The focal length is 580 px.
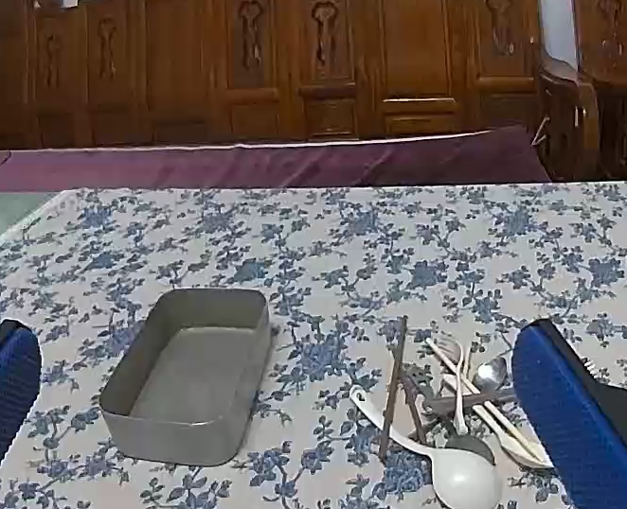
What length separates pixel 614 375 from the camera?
51.8 centimetres

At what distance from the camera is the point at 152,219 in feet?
3.118

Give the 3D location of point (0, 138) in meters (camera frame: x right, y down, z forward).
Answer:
(-1.121, -0.388, 1.848)

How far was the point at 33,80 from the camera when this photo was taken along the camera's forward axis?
1769mm

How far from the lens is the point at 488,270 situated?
28.29 inches

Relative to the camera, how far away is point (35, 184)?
148.8 centimetres

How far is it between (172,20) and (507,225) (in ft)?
4.118

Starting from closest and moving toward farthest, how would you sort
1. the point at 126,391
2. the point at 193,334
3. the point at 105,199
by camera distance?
1. the point at 126,391
2. the point at 193,334
3. the point at 105,199

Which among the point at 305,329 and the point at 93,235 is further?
the point at 93,235

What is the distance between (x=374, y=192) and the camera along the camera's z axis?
968mm

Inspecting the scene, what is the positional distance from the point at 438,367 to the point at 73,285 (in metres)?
0.502

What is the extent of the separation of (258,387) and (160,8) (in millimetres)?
1425

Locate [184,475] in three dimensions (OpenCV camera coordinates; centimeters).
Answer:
(-10.8, 19.4, 47.3)

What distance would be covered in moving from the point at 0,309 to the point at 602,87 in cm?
116.0

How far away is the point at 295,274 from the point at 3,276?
452 millimetres

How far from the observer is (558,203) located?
85.7 cm

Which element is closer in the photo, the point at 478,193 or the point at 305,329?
the point at 305,329

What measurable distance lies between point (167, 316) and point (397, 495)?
1.078ft

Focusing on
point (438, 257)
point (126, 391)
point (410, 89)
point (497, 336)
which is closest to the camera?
point (126, 391)

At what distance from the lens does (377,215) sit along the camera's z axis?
89.3 centimetres

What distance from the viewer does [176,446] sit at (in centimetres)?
47.0

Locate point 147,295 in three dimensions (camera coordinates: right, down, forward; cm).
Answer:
(-21.5, 5.7, 74.0)

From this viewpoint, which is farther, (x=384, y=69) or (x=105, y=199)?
(x=384, y=69)
